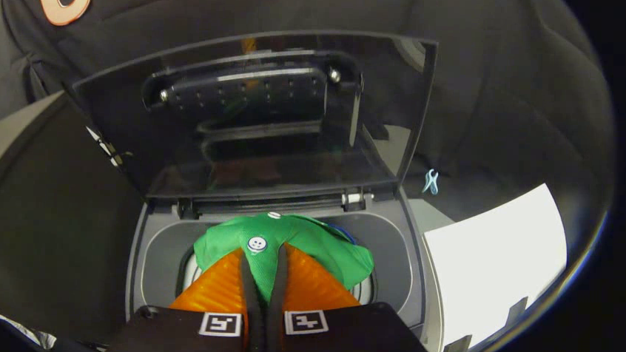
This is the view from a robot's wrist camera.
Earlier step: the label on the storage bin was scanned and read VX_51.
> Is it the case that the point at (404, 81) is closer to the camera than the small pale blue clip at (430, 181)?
yes
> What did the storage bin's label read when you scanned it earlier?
It read VX_51.
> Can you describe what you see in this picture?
My orange gripper fingers are at a green cloth in the opening of a grey machine with its dark see-through lid raised, with a white sheet and a small pale blue object off to the right.
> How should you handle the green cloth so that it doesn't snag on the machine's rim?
Grip it firmly, gather any loose edges and move it slowly clear of the rim.
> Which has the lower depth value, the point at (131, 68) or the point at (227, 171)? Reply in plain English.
The point at (131, 68) is nearer the lens.
